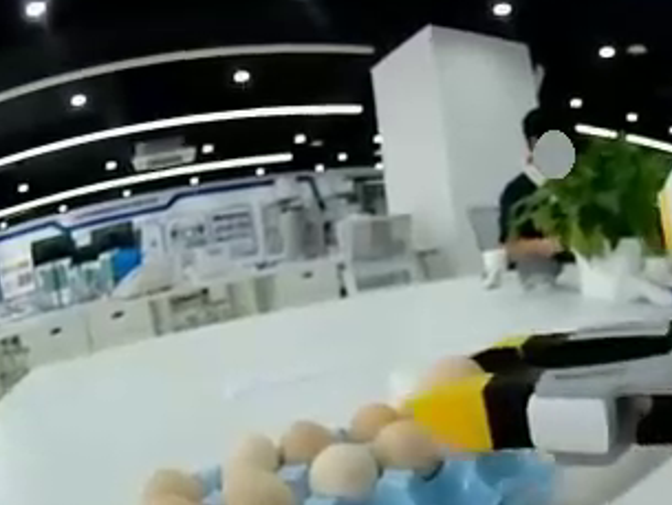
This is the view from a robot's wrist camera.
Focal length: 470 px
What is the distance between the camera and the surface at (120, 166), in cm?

597.2 centimetres, roughly.

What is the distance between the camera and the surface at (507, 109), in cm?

369.7 centimetres, roughly.

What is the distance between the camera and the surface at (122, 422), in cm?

52.2 centimetres, roughly.

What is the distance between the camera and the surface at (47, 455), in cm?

43.8 centimetres, roughly.

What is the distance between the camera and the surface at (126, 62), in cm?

361.6 centimetres, roughly.

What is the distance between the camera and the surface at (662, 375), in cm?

12.5 centimetres, roughly.

